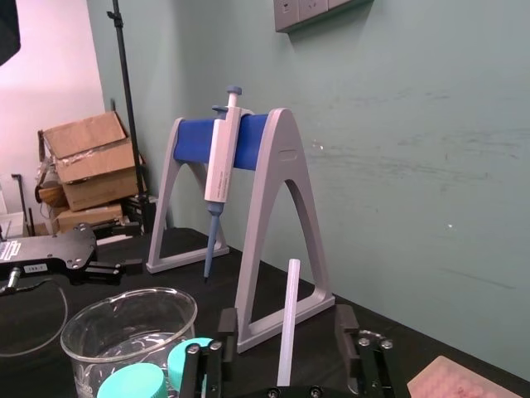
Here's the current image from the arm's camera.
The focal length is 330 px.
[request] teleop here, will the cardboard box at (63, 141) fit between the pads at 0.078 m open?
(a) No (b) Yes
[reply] (a) No
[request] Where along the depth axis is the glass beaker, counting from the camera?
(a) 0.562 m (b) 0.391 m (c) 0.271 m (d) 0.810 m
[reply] (c) 0.271 m
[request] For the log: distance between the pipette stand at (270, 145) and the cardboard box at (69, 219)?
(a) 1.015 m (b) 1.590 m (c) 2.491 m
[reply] (b) 1.590 m
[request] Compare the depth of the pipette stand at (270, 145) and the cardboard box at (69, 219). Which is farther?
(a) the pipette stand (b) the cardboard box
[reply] (b) the cardboard box
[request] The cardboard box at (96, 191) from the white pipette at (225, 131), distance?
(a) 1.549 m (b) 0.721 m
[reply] (a) 1.549 m
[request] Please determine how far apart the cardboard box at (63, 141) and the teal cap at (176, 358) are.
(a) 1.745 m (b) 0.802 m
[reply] (a) 1.745 m
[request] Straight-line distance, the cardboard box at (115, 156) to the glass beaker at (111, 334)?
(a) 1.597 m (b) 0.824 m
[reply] (a) 1.597 m
